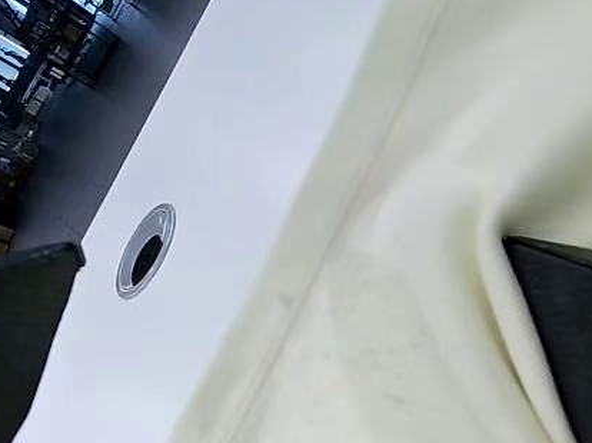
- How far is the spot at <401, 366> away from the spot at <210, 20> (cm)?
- approximately 37.5 centimeters
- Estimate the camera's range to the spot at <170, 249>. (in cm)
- approximately 26.8 centimeters
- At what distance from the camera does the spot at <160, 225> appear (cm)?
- approximately 29.5 centimeters
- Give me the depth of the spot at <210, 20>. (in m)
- approximately 0.397 meters
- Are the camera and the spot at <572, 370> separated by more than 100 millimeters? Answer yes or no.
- no
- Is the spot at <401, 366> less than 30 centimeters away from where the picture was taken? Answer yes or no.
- yes
